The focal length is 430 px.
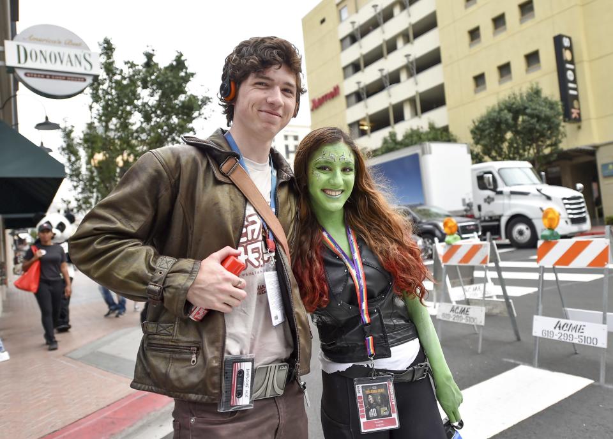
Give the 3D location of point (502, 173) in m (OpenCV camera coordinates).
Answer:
(6.30, -1.48, 13.93)

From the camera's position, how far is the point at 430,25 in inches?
1310

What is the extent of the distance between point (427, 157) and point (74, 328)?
12.1 metres

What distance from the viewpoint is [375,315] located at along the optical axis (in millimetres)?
1880

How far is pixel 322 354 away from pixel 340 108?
133 ft

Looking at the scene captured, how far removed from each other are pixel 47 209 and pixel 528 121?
1950 centimetres

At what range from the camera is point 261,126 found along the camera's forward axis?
1.61 meters

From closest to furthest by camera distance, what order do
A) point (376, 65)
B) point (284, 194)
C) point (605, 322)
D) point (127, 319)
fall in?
point (284, 194) → point (605, 322) → point (127, 319) → point (376, 65)

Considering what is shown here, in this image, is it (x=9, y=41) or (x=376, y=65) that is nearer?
(x=9, y=41)

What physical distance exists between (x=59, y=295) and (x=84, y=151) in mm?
8160

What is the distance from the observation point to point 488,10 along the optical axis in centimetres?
2670

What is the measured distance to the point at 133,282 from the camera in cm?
131

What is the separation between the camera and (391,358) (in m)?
1.84

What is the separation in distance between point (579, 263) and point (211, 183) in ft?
12.9

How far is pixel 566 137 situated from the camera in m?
21.9

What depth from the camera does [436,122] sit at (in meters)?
31.2

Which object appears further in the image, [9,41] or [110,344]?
[110,344]

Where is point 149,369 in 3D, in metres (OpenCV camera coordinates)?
(-0.50, 0.48, 1.39)

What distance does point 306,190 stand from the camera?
6.63 ft

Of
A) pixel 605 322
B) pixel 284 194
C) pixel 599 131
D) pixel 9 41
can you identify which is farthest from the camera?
pixel 599 131

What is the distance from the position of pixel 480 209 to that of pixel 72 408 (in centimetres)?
1332

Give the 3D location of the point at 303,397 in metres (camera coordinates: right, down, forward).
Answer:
(-0.01, 0.68, 1.65)

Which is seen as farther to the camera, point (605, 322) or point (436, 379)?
point (605, 322)
